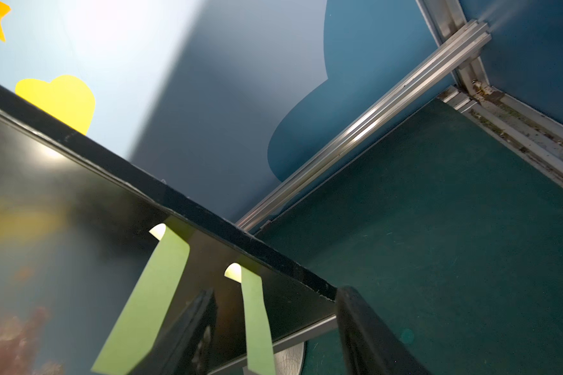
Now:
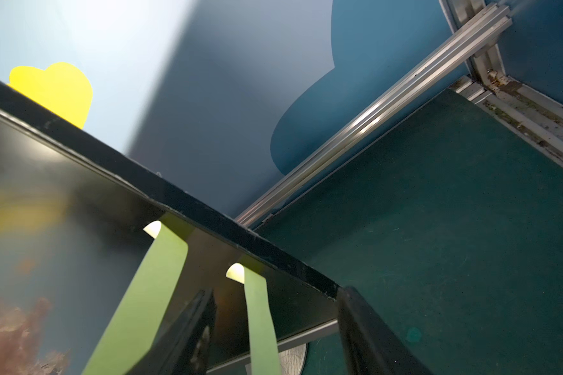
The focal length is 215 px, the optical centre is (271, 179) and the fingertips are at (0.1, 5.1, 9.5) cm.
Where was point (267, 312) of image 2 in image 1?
[263, 311]
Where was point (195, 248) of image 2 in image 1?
[196, 249]
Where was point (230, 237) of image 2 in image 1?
[229, 239]
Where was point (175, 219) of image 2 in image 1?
[178, 221]
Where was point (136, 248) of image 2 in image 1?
[139, 252]
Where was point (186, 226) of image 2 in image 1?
[187, 228]
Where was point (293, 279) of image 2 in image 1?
[288, 278]
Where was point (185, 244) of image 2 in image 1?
[187, 245]
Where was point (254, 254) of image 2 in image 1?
[251, 254]
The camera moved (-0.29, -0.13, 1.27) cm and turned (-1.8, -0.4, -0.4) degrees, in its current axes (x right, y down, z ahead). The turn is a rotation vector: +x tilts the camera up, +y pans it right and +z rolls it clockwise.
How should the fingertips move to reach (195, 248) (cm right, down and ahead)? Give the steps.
Match in image 1: (196, 249)
Lens distortion: small
Without the rotation = (196, 249) rotated by (1.8, 0.4, 0.4) degrees = (198, 241)
Disparity in y = 241 - 248 = -7 px, too small to triangulate
Depth by eye: about 12.7 cm
Right of the camera: about -4.5 cm
Down from the camera: about 3.8 cm
From the fingertips = (right, down, depth) - fingertips = (-4.5, 3.8, 12.7) - (0.1, 5.1, 9.5) = (-4.6, -1.3, 3.2) cm
Would the fingertips close on that exact spot? no
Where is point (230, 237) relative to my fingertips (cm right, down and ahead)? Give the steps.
Match in image 1: (229, 239)
Lens distortion: small
Without the rotation = (229, 239) rotated by (1.8, 0.4, 0.4) degrees = (231, 231)
Disparity in y = 231 - 237 = -6 px, too small to triangulate
Depth by eye: about 12.5 cm
Right of the camera: about -2.4 cm
Down from the camera: about 3.2 cm
From the fingertips = (right, down, depth) - fingertips = (-2.4, 3.2, 12.5) - (0.1, 5.1, 9.5) = (-2.5, -1.9, 3.0) cm
Would the fingertips close on that exact spot? no
